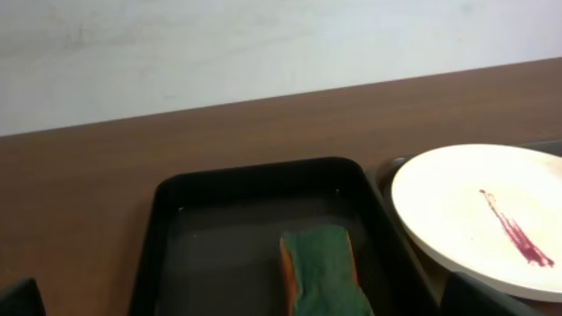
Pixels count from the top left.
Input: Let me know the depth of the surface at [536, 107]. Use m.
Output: 0.550 meters.
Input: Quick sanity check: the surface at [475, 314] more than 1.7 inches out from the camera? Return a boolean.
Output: True
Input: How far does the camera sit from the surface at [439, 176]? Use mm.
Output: 405 millimeters.
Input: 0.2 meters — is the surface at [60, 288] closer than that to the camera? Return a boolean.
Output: False
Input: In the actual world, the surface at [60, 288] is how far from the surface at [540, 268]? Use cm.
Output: 37.3 centimeters.
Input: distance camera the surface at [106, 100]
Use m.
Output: 0.589 meters.
